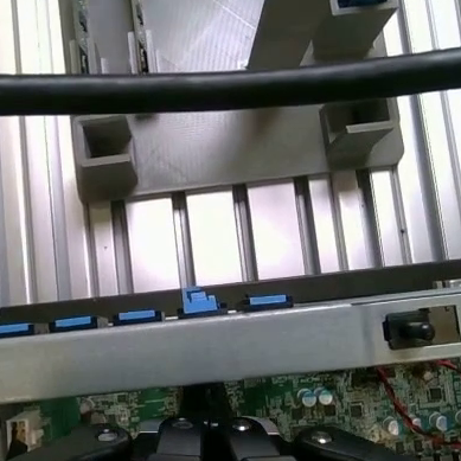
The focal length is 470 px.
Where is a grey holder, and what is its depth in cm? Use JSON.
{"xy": [107, 175], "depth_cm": 27.5}
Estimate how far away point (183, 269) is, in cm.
29.4
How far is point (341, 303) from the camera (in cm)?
12.2
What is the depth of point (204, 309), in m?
0.15
